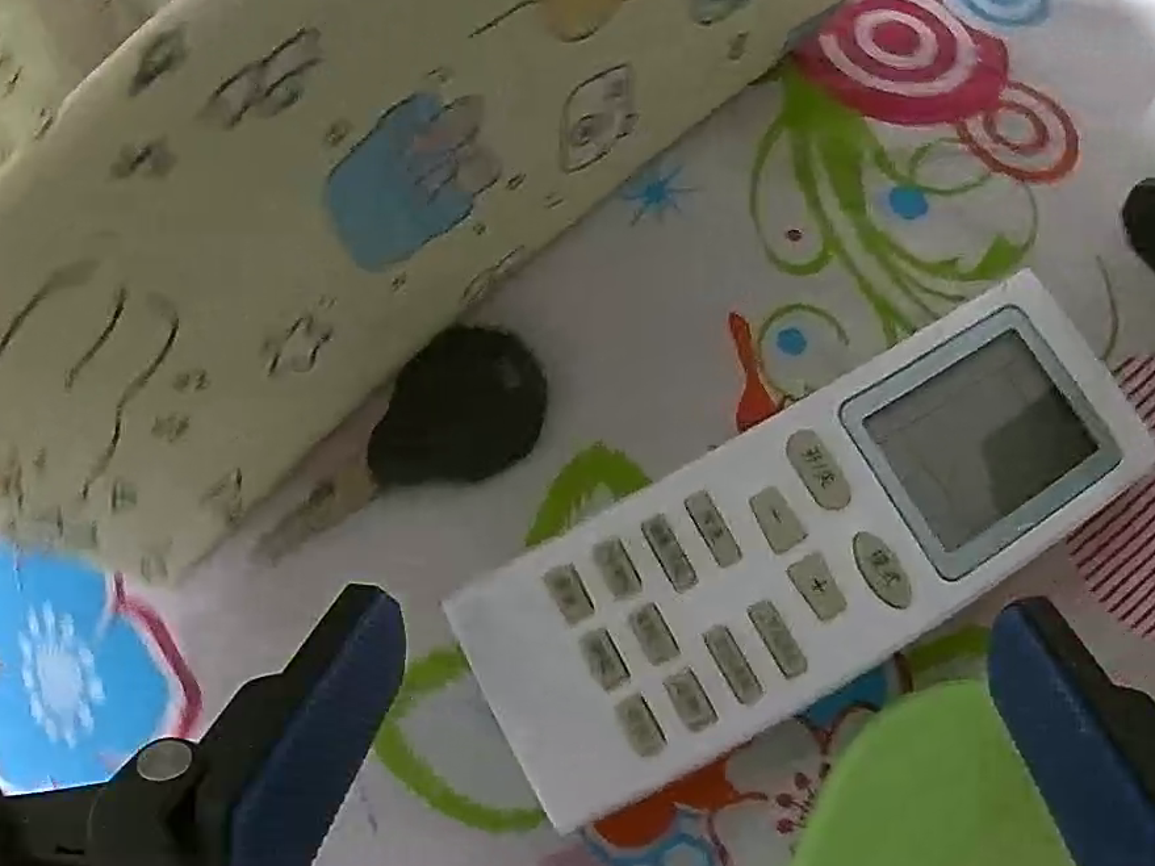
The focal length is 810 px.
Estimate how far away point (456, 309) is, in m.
0.14
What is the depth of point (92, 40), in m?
0.16
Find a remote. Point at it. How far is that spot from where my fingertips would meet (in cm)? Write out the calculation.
Where the fingertips would meet: pixel (688, 583), depth ≈ 13.1 cm
Remote: pixel (745, 585), depth ≈ 12.3 cm
Ahead = object depth - fingertip depth = 12.3 - 13.1 = -0.8 cm
Right of the fingertips ≈ 0.9 cm
Down from the fingertips ≈ -0.2 cm
Total distance = √(ahead² + right² + down²) = √((-0.8)² + 0.9² + (-0.2)²) = 1.2 cm
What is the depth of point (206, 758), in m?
0.07
